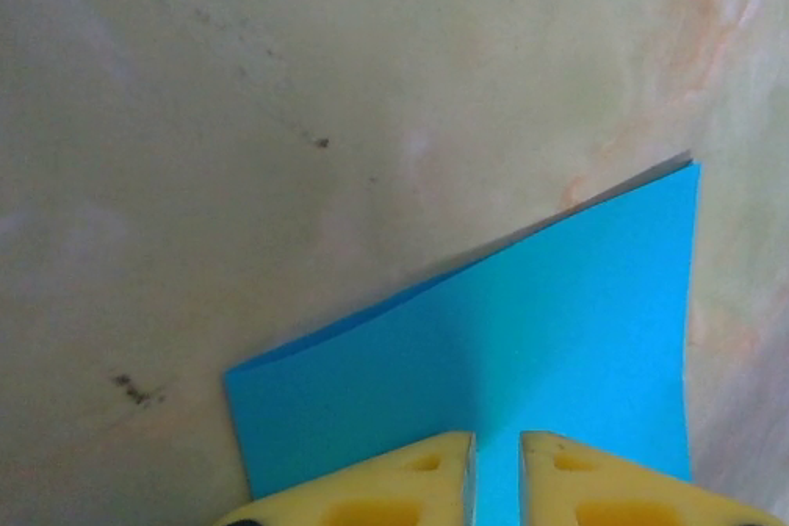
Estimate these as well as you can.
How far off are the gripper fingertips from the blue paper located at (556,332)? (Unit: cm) 1.9
